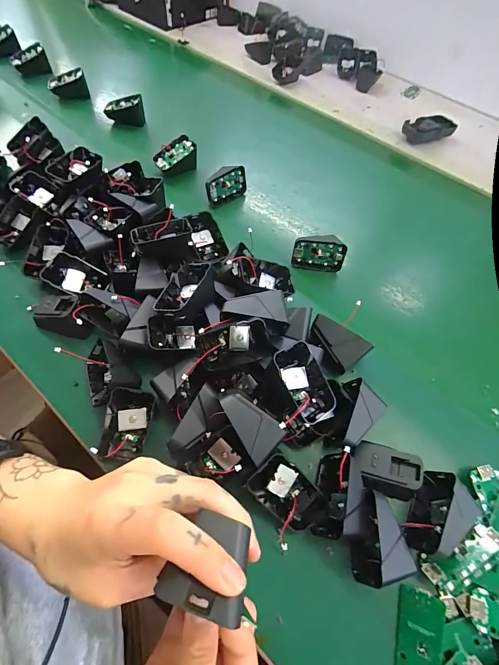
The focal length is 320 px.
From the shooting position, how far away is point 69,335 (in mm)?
374

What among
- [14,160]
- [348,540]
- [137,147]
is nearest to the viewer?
[348,540]

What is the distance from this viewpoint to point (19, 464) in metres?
0.24

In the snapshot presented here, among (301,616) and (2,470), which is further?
(301,616)

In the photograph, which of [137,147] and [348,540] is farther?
[137,147]

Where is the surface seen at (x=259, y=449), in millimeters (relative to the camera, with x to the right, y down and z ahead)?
(8, 99, 271)

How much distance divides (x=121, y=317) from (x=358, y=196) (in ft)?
2.03

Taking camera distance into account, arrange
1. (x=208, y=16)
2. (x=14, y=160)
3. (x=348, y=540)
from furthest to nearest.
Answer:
(x=208, y=16)
(x=14, y=160)
(x=348, y=540)

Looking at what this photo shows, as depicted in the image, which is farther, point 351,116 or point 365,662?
point 351,116

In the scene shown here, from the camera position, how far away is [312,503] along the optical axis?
0.30 meters

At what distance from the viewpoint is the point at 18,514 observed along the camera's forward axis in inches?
8.12

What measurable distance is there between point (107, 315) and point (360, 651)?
0.39 meters

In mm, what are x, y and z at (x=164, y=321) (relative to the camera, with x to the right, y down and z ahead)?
(-91, -12, 340)

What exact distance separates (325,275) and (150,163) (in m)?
0.40

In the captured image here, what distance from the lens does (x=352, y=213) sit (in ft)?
2.54

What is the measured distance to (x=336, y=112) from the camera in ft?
2.15

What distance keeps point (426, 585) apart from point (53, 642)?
32.2cm

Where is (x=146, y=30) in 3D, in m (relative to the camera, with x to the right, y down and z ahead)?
(-0.272, -0.794, 0.836)

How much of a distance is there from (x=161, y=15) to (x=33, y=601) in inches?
46.20

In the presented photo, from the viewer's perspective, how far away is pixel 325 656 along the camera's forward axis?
0.25 m

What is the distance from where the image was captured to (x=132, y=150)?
0.59 m

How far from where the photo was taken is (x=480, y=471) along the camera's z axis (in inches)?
12.01

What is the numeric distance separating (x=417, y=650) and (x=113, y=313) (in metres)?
0.41
